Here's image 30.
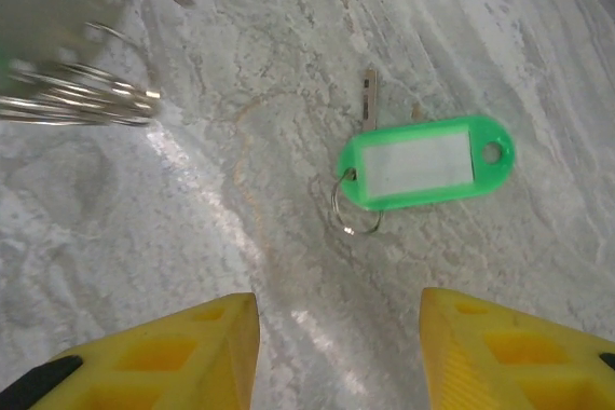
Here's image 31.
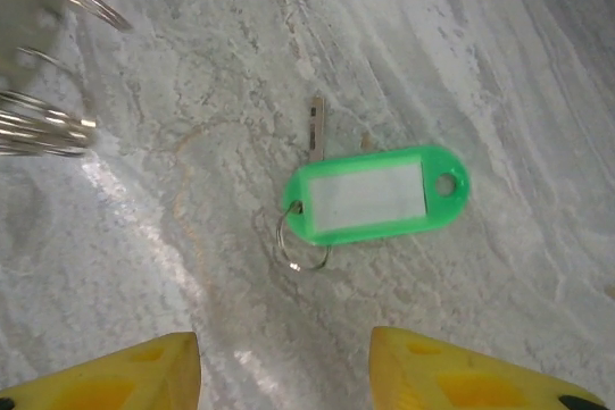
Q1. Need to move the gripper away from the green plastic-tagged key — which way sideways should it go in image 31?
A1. Left.

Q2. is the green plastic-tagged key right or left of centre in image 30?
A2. Right.

